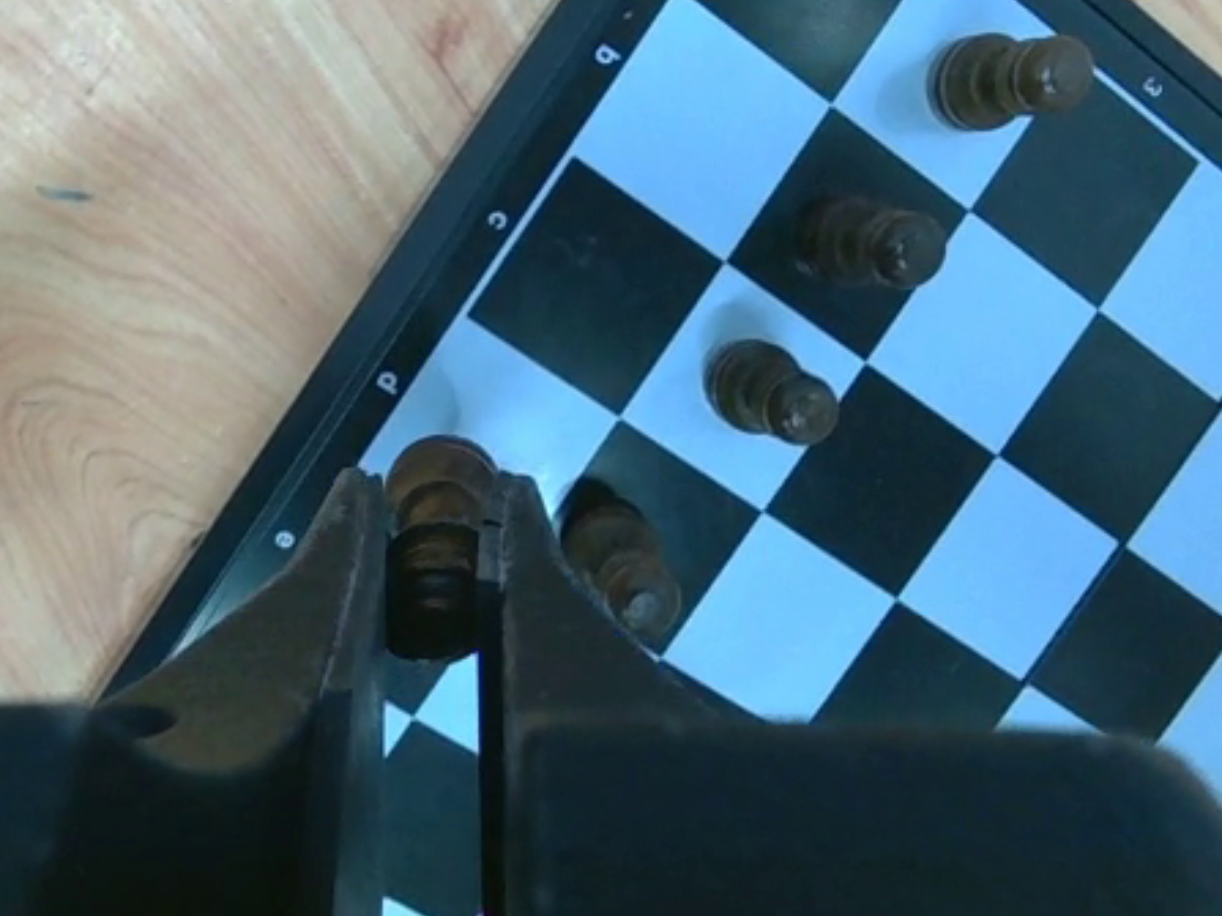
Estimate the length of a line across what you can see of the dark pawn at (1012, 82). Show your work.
Physical size ~ 2.6 cm
Endpoints: (930, 82), (1092, 82)
Size in pixels = 1092 - 930 = 162 px
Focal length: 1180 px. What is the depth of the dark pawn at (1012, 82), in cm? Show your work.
Distance = focal length * physical size / size in pixels = 1180 * 2.6 / 162 = 18.9 cm
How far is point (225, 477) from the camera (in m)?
0.21
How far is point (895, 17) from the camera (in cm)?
19.5
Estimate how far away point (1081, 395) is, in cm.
21.1
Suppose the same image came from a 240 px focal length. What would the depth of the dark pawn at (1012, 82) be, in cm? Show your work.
Distance = focal length * physical size / size in pixels = 240 * 2.6 / 162 = 3.9 cm
